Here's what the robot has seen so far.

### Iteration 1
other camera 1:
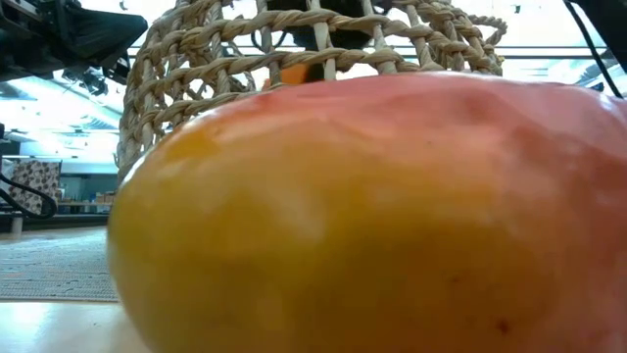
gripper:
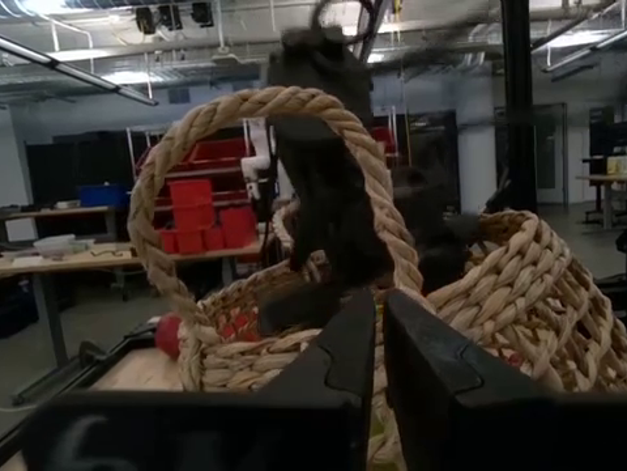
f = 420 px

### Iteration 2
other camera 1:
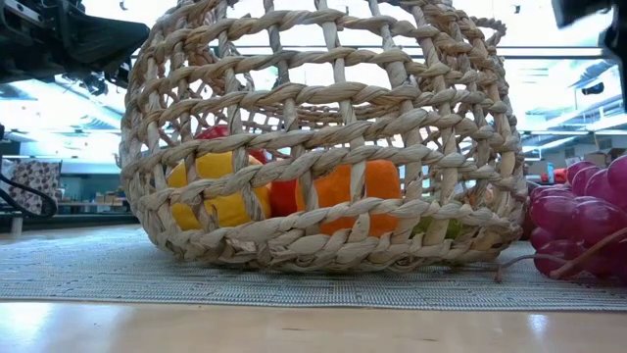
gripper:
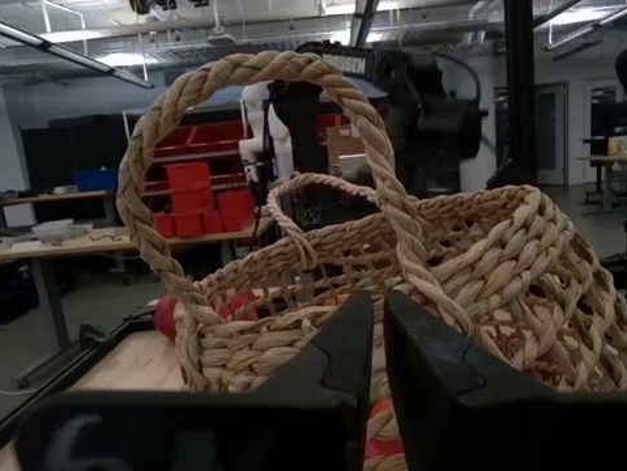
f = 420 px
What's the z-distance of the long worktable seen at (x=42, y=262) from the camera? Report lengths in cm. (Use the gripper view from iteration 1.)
The camera is 237 cm from the long worktable seen at (x=42, y=262).
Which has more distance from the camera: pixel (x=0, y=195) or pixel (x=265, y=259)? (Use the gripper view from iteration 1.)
Pixel (x=0, y=195) lies farther out.
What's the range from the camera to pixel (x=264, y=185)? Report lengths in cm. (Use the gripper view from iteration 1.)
231 cm or so.
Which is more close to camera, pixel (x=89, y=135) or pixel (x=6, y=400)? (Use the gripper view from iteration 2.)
Pixel (x=6, y=400) is closer.
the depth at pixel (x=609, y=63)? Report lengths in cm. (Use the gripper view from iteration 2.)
Depth: 442 cm.
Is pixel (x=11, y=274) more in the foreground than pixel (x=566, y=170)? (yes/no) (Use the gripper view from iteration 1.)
yes
